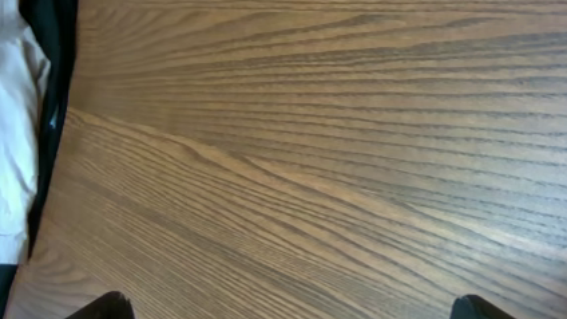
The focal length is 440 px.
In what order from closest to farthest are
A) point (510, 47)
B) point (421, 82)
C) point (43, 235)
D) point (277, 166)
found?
point (510, 47), point (421, 82), point (277, 166), point (43, 235)

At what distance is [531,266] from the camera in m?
0.22

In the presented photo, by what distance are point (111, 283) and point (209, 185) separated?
0.15 meters

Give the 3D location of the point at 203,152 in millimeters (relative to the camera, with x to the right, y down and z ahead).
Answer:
(-69, -6, 376)

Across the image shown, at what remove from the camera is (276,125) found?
1.100 ft

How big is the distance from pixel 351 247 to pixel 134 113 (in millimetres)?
273

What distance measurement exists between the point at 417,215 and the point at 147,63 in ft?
1.03

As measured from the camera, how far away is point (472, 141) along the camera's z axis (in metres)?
0.25

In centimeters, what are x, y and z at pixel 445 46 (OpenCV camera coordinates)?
(10.1, -7.0, 26.7)

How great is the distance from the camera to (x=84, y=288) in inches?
17.62

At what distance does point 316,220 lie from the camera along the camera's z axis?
302mm

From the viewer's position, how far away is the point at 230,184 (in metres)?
0.35

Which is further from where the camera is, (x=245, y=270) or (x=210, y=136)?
(x=210, y=136)

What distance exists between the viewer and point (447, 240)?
250 mm

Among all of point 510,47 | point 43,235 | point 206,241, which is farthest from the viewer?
point 43,235

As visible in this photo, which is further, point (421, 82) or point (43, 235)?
point (43, 235)

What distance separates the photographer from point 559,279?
0.706ft

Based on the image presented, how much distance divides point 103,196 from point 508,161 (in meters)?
0.38

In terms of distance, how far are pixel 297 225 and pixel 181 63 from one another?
202mm

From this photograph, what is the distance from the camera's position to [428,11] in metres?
0.28

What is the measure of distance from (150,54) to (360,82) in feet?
0.80

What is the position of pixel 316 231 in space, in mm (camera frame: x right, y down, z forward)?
(23, 49, 301)
